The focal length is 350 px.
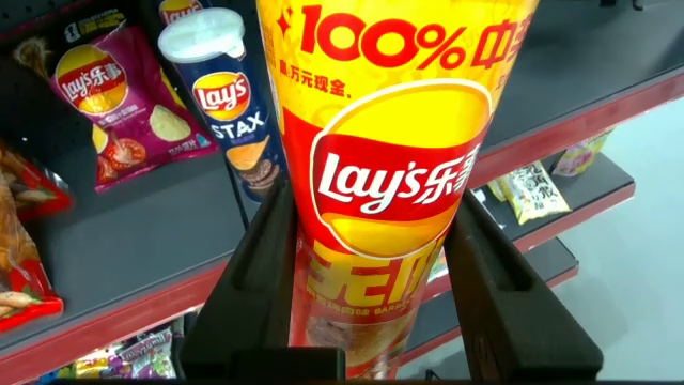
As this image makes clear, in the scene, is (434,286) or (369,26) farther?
(434,286)

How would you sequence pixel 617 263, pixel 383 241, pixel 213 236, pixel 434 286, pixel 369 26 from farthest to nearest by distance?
pixel 617 263
pixel 434 286
pixel 213 236
pixel 383 241
pixel 369 26

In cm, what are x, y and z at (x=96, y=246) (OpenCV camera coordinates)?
(-29.1, 5.9, 39.5)

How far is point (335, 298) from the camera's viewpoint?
0.106m

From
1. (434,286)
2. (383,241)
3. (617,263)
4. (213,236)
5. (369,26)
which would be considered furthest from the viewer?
(617,263)

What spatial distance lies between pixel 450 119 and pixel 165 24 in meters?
0.447

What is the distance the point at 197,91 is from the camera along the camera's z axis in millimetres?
286

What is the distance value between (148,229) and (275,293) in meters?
0.392

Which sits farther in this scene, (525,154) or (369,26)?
(525,154)

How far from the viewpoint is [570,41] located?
53.8 centimetres

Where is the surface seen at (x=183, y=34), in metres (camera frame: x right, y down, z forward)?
(-0.129, -0.127, 0.270)

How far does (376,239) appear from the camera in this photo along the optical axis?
0.086m

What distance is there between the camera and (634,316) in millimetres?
1089

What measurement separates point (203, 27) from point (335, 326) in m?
0.262

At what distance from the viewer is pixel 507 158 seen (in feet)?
1.400

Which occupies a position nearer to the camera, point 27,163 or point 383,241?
point 383,241

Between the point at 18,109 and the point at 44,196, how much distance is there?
12.7 cm

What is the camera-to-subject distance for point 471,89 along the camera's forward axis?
62 millimetres

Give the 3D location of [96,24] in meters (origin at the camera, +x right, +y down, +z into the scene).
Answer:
(-0.290, -0.198, 0.392)

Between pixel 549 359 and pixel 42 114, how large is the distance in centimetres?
62.3

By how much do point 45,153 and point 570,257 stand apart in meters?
1.361

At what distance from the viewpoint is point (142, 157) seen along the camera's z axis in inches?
17.09

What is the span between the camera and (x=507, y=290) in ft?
0.257
